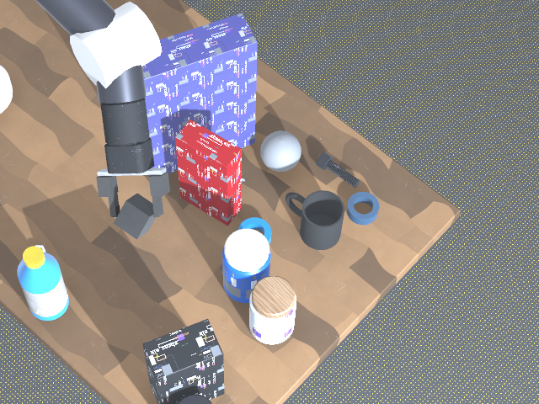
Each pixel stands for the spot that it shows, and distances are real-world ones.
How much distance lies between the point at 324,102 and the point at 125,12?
5.286 ft

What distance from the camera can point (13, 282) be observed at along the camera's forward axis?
1852 mm

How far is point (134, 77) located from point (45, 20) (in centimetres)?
63.5

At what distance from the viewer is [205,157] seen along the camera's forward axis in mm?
1765

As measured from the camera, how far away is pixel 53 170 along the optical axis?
76.83 inches

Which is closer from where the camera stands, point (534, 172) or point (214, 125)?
point (214, 125)

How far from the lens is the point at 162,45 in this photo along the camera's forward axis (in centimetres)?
173.3

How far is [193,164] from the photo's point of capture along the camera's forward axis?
5.928 ft

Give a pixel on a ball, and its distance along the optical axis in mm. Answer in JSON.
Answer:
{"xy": [280, 151], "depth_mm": 1907}

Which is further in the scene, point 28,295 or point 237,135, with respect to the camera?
point 237,135

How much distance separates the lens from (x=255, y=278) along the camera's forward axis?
1.77 m

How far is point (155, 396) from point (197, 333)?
0.17 meters

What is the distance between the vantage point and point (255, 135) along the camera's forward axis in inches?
78.48

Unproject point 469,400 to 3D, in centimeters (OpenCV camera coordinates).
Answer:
(45.6, 45.2, 270.7)

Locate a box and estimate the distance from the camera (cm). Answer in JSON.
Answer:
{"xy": [185, 364], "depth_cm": 162.1}

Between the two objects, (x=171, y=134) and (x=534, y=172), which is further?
(x=534, y=172)

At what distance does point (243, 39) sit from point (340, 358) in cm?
119.0

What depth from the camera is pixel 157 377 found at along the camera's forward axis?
1.61 meters

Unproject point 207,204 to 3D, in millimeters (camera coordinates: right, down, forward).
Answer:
(-98, 3, 1888)
